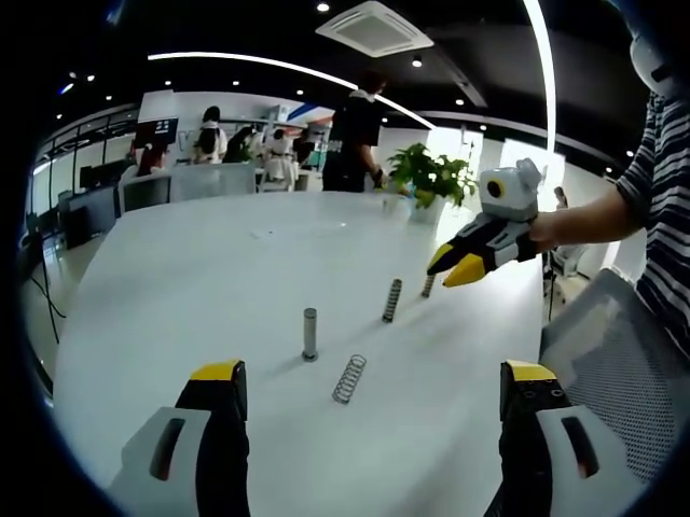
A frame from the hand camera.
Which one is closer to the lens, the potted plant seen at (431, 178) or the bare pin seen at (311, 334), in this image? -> the bare pin
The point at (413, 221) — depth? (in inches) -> roughly 36 in
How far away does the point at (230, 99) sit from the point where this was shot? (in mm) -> roughly 3135 mm
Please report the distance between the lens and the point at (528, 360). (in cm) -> roughly 24 cm
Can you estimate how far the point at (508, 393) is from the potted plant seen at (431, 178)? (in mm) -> roughly 897 mm
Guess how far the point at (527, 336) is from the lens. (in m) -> roughly 0.29 m
